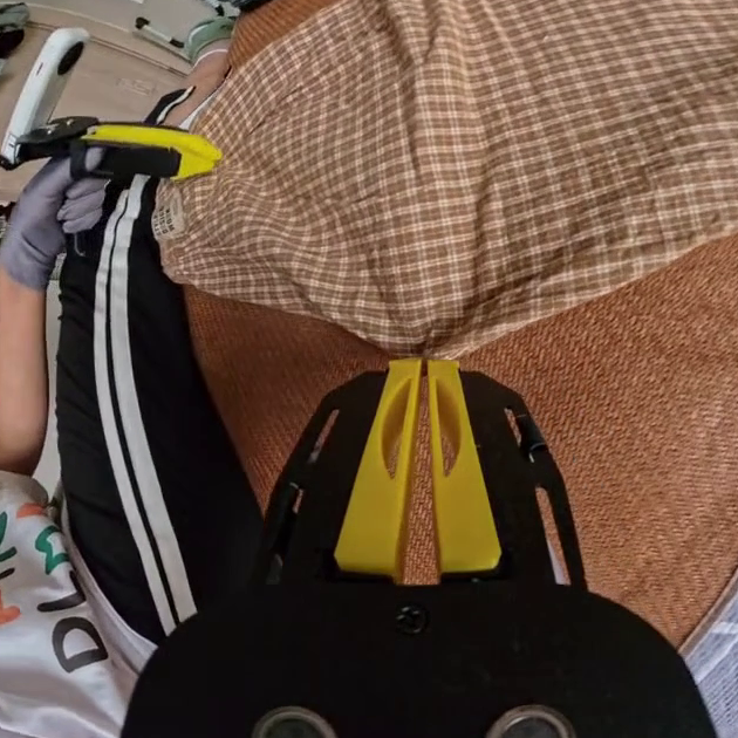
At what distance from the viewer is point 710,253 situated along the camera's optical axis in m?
0.08

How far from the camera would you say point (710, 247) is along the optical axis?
8.2cm

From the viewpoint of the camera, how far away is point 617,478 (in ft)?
0.39

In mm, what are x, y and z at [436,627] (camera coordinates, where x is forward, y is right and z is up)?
(43, 9, -42)

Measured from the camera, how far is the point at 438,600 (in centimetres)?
4.7

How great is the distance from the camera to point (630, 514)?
11.2 cm

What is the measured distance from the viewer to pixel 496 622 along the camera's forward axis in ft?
0.14

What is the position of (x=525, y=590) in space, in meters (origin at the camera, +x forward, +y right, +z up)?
(0.045, 0.025, -0.039)

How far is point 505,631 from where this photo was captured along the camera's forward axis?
0.04 m

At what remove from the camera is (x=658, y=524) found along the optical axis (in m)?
0.10

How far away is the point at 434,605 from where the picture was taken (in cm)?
4.6

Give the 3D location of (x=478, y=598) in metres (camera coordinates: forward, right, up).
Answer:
(0.046, 0.017, -0.039)
